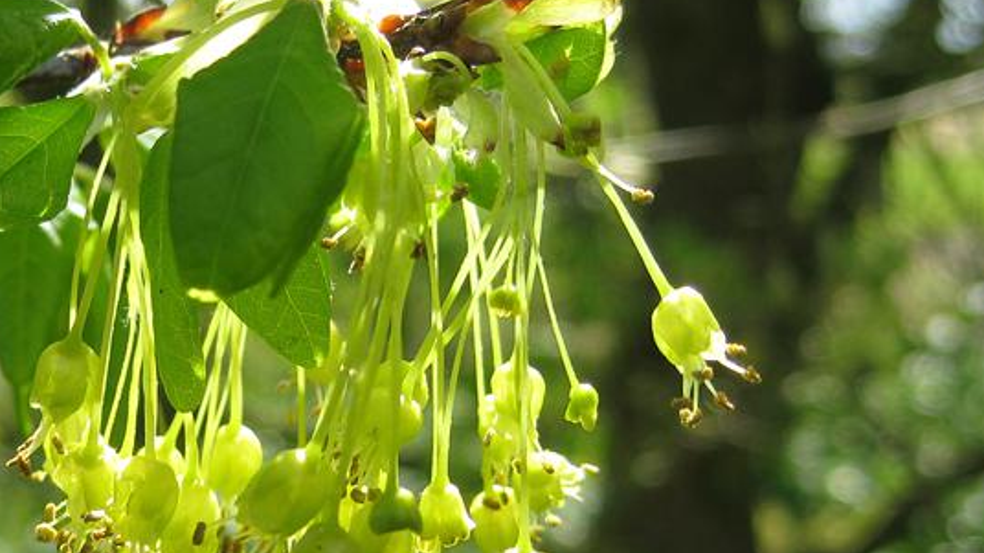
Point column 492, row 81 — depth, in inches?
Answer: 7.4 inches
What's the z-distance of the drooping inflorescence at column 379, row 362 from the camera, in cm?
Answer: 18.2 centimeters
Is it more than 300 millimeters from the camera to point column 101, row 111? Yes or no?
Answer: no
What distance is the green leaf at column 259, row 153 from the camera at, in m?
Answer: 0.162 meters
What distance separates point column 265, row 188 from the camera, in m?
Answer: 0.161 meters
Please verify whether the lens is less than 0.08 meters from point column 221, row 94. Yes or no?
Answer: no
